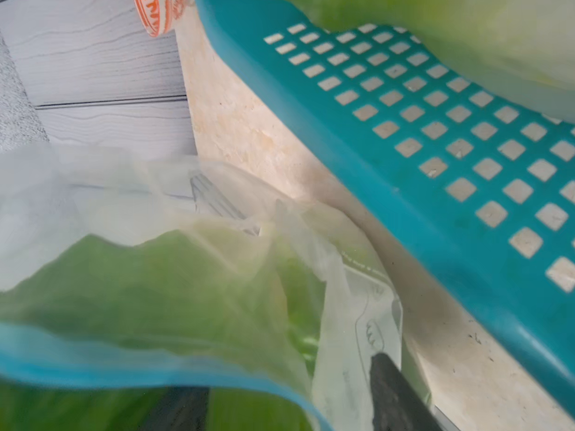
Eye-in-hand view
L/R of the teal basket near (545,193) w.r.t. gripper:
right
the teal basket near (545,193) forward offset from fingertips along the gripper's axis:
0.9 inches
